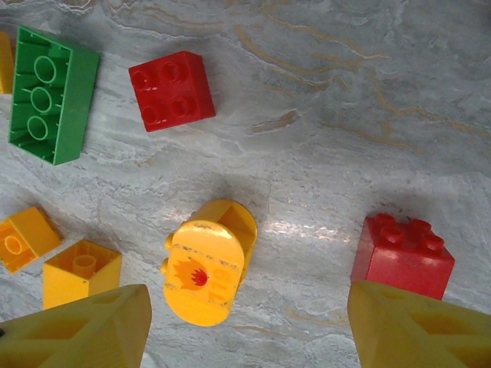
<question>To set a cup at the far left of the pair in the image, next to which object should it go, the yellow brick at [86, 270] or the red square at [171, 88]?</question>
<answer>The yellow brick</answer>
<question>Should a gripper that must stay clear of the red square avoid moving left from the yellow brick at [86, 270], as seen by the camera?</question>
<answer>No</answer>
